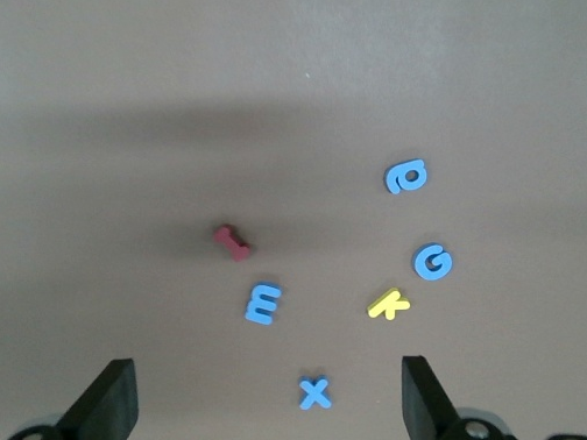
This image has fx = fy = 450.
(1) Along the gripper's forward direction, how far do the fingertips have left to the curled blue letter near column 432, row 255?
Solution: around 0.234m
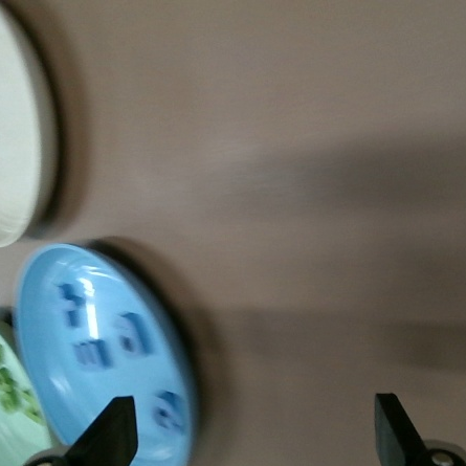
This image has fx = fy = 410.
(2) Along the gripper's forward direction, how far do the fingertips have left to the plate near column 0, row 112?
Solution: around 0.179m
